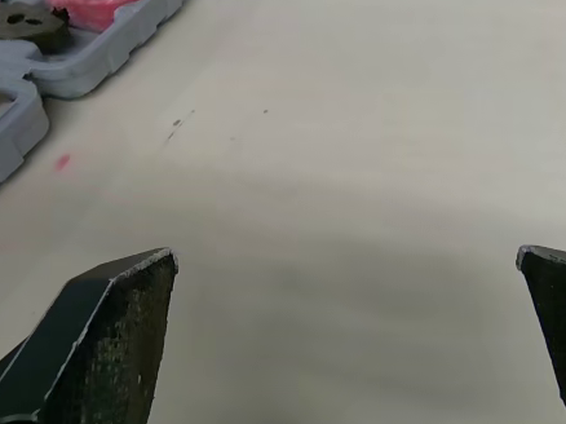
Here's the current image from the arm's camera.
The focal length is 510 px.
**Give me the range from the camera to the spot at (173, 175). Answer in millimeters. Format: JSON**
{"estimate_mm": 201}

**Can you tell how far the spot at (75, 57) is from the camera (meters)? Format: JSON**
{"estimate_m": 0.227}

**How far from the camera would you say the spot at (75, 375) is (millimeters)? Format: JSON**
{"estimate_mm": 60}

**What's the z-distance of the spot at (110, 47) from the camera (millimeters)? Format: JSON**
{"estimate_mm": 238}

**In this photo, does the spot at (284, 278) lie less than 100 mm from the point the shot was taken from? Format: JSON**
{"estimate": false}

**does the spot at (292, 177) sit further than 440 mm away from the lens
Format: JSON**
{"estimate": false}

